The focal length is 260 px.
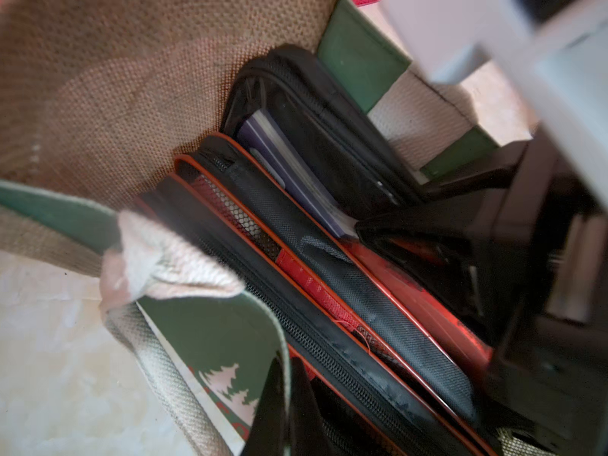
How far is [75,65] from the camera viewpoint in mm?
80

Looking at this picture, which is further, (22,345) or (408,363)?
(22,345)

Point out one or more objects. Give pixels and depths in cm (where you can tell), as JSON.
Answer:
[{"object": "white rope handle", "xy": [163, 260]}, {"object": "plain black zippered case", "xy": [322, 130], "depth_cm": 12.7}]

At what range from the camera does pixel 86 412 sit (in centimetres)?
23.1

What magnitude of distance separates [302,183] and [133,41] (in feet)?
0.320

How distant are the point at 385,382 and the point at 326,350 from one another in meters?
0.033

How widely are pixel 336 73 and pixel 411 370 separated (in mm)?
157

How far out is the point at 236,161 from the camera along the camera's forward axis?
14.8 centimetres

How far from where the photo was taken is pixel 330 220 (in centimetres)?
15.4

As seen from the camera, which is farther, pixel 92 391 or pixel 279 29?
pixel 92 391

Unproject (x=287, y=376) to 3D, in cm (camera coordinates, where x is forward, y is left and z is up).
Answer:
(7.9, 0.5, -4.2)

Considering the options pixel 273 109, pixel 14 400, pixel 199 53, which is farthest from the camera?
pixel 14 400

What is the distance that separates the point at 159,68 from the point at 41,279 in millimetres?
268

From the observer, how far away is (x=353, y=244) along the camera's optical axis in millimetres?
156

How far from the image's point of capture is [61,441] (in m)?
0.222

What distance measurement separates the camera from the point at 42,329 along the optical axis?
235 millimetres

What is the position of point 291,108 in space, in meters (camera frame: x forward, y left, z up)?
(0.131, 0.007, 0.058)

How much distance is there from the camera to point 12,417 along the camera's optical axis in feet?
0.709
